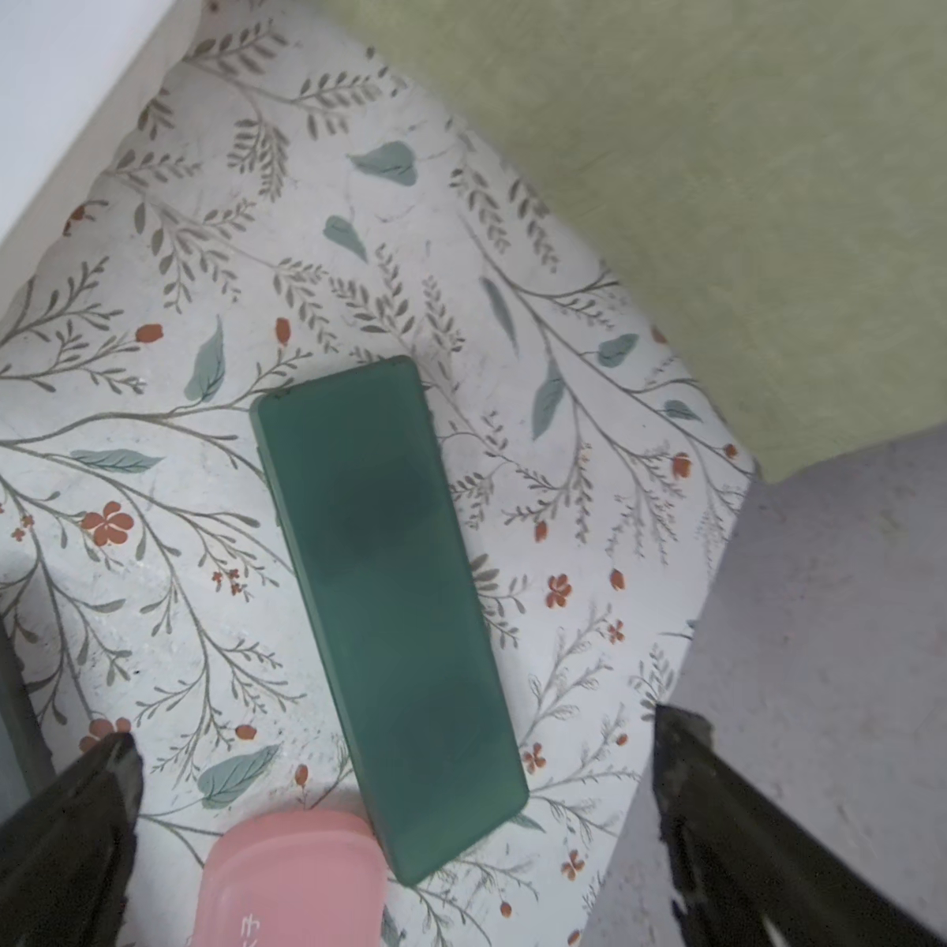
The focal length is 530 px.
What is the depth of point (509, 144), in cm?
23.0
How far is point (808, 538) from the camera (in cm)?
34.0
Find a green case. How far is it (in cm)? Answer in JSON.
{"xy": [349, 448], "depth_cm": 21.0}
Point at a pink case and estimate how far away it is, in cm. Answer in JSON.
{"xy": [296, 870], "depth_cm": 20.9}
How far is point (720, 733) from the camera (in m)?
0.331
